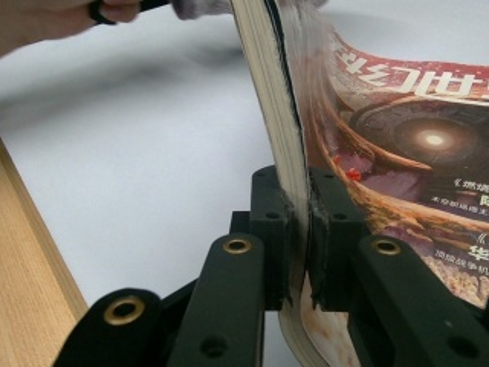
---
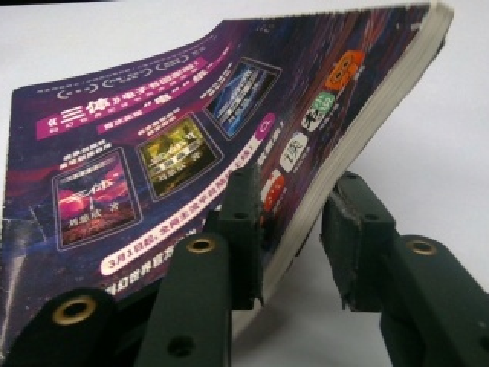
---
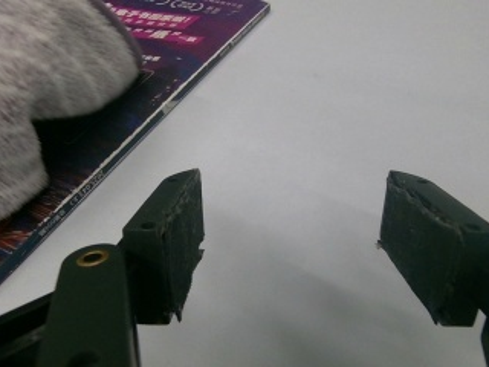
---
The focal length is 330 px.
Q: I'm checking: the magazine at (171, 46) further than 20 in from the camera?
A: no
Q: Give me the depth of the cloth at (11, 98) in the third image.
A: 5.3 in
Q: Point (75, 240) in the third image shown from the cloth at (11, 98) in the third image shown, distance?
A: 2.4 in
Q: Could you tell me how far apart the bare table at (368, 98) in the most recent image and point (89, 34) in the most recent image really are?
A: 5.8 in
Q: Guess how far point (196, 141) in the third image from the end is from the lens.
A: 9.2 in
